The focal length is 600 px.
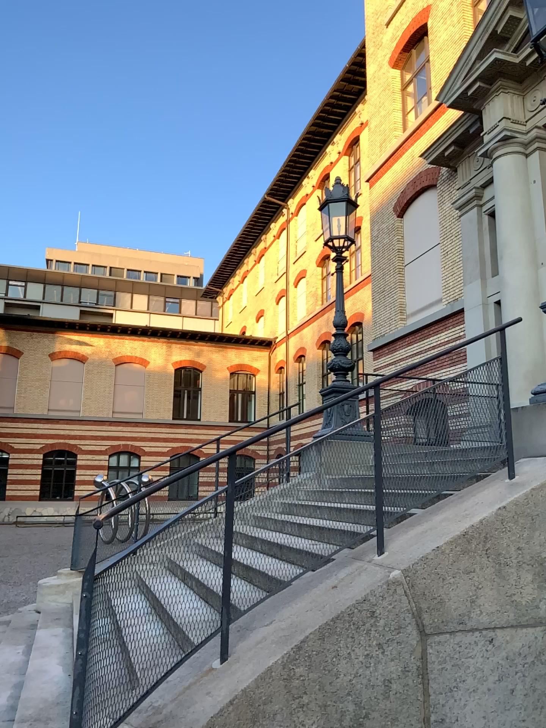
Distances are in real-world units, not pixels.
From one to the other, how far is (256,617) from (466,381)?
1.97 meters

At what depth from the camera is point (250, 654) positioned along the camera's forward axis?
282 centimetres

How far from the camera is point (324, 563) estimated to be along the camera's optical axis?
3.40m

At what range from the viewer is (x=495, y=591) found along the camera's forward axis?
3322 mm

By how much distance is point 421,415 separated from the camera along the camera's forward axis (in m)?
3.74

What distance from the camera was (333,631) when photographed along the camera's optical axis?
2.91 meters

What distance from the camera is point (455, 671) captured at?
3143mm

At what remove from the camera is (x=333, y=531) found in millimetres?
3314

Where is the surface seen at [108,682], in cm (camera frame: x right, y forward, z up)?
(-64, 235, -127)

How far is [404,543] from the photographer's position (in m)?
3.38

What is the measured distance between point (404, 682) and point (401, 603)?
0.37 m

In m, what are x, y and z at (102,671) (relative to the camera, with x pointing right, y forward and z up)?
(-0.65, 2.33, -1.21)

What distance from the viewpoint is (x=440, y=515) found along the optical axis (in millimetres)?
3584

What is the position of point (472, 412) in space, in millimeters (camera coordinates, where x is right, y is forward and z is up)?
(1303, 3932, -365)
